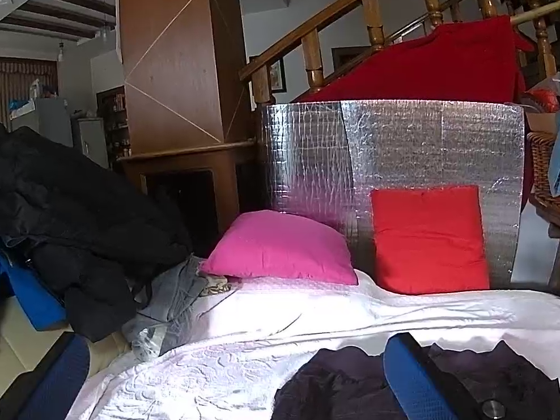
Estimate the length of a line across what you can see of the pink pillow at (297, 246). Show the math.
Real size: about 35.9 cm
Endpoints: (220, 241), (348, 250)
Size in the image = sqrt((348 - 220)^2 + (250 - 241)^2) = 128 px
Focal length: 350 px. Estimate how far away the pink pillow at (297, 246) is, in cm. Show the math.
Depth = focal length * real size / size in the image = 350 * 35.9 / 128 = 98.2 cm
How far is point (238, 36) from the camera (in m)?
1.261
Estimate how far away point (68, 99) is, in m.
4.746
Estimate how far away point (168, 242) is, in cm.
92.1
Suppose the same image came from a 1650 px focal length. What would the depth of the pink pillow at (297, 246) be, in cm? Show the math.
Depth = focal length * real size / size in the image = 1650 * 35.9 / 128 = 462.8 cm
